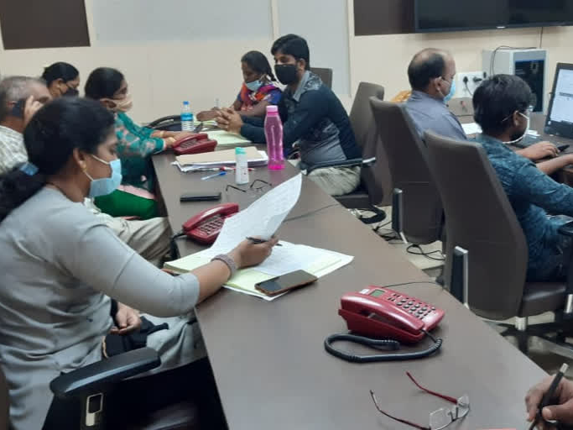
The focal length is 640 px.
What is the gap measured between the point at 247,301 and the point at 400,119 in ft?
4.94

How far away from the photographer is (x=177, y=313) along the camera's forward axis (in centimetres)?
148

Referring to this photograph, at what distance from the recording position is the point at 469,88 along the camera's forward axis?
550 centimetres

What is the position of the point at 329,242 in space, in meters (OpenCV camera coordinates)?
(0.12, 0.08, 1.87)

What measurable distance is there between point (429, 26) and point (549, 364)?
3473 millimetres

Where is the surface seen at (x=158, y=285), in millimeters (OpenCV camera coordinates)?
(-289, 159, 1452)

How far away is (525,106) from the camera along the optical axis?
2215 mm

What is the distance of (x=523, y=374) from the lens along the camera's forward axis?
1.14 metres

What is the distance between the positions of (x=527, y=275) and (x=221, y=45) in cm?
336

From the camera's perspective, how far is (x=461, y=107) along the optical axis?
4174 millimetres

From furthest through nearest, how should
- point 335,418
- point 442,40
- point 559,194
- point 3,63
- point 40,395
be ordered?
point 442,40 > point 3,63 > point 559,194 > point 40,395 > point 335,418

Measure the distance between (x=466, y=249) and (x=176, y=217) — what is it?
3.31 feet

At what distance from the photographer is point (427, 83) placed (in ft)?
10.1

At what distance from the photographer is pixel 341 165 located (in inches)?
130

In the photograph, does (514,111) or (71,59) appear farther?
(71,59)

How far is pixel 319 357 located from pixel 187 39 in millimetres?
4024

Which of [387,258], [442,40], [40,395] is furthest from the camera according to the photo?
[442,40]

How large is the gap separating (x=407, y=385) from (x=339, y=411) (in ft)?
0.47

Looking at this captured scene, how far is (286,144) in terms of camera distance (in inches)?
132

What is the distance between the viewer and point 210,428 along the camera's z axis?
1540 mm

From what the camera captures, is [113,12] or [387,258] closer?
[387,258]

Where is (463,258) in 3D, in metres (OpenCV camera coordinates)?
(0.58, 0.14, 2.11)
